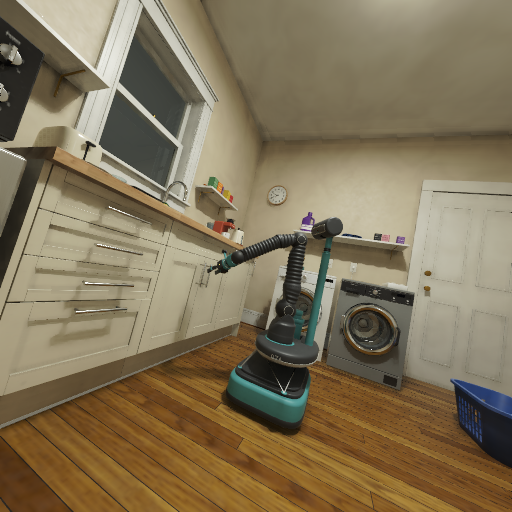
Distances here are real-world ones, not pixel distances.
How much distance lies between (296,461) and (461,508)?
0.627m

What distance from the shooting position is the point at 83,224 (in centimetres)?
74.3

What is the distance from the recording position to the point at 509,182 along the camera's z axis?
2.210 metres

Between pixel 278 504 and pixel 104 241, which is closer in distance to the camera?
pixel 278 504

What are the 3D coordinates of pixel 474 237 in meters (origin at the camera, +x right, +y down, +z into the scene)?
(2.319, -0.196, 2.214)

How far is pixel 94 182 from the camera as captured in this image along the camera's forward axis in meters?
0.756

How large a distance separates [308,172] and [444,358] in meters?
2.671

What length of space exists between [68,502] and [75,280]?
613 millimetres

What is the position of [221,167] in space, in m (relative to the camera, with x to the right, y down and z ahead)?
(-0.402, -1.031, 2.430)

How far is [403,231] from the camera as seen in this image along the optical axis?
2.462m

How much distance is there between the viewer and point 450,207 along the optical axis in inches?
91.48

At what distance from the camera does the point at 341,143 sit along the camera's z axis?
2896mm

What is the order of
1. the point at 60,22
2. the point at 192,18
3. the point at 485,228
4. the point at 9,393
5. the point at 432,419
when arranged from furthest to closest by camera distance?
the point at 485,228, the point at 192,18, the point at 432,419, the point at 60,22, the point at 9,393

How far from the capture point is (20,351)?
653mm

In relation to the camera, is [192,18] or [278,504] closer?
[278,504]

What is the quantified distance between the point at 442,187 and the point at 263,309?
2.571m

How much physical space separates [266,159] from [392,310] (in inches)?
104.39

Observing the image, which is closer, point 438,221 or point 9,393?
point 9,393

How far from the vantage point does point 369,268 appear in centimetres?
251.6

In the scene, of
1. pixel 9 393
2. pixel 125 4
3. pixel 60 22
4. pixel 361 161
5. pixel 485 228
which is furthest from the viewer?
pixel 361 161

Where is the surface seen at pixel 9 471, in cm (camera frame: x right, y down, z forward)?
(-67.6, 59.1, 57.2)

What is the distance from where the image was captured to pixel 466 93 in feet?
6.479

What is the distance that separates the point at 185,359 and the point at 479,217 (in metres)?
3.190
